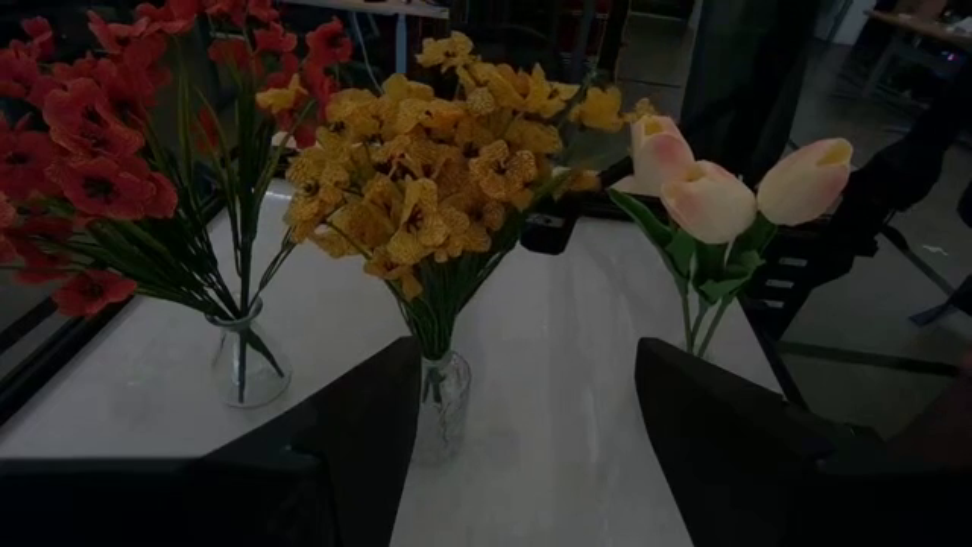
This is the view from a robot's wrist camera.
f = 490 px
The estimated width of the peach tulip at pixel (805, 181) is 0.029 m.
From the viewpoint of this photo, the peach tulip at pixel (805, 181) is 0.221 m away.
